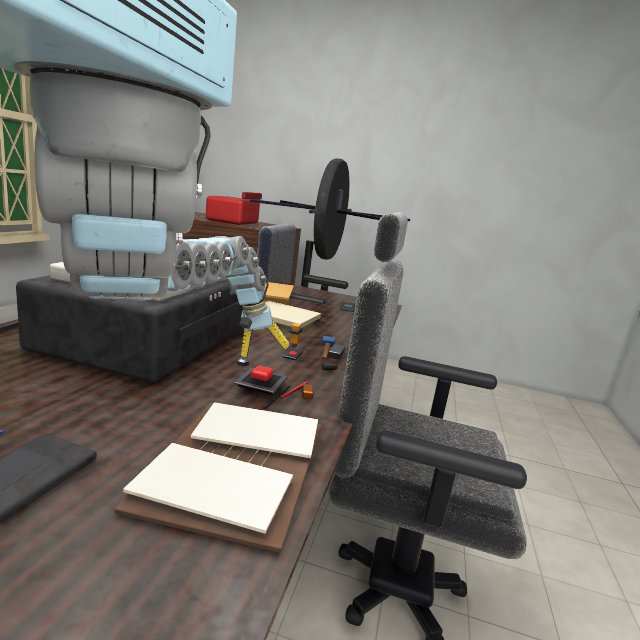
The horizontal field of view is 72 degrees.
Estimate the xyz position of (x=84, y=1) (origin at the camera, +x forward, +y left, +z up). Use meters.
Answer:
(0.268, 0.144, 0.195)

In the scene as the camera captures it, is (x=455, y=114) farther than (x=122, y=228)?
Yes

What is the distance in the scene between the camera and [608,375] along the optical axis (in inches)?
135.70

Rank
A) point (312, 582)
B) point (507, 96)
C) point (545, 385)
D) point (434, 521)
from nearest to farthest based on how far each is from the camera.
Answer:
point (434, 521) < point (312, 582) < point (507, 96) < point (545, 385)

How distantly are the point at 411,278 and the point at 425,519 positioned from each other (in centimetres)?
273.1

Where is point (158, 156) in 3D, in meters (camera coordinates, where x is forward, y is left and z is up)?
(0.414, 0.153, 0.155)

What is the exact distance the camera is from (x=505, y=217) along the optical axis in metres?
3.366

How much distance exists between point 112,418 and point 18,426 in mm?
188

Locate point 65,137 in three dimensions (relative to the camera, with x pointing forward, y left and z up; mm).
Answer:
(388, 225, 162)

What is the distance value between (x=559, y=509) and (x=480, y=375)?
43.30 inches

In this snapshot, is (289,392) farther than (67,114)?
Yes

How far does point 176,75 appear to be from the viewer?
1.206ft

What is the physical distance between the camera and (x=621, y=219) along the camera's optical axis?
3.170 metres

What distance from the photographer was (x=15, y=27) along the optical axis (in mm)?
271

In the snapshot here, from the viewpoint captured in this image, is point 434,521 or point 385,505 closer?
point 434,521

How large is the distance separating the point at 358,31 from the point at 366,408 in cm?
324.5

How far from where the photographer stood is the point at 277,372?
4.683 feet

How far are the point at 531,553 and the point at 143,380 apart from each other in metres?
1.724

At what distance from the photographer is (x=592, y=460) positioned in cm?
265.0

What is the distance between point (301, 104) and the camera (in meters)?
3.559

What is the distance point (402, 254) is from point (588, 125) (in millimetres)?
1564

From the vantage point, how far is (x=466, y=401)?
3229 millimetres

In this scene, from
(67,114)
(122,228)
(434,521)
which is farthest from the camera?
(434,521)
